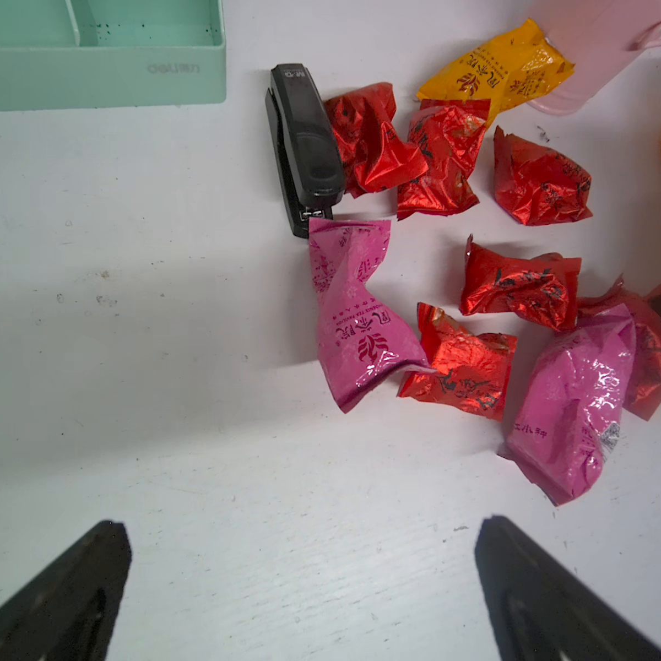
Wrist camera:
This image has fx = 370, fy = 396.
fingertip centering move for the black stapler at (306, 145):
Left by 0.0 cm; up by 7.8 cm.
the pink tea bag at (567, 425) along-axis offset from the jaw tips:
10.0 cm.
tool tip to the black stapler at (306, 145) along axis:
18.5 cm.
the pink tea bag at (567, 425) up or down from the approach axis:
Down.
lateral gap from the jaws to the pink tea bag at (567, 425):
Right by 14.6 cm.
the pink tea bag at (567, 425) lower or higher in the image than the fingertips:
Higher.
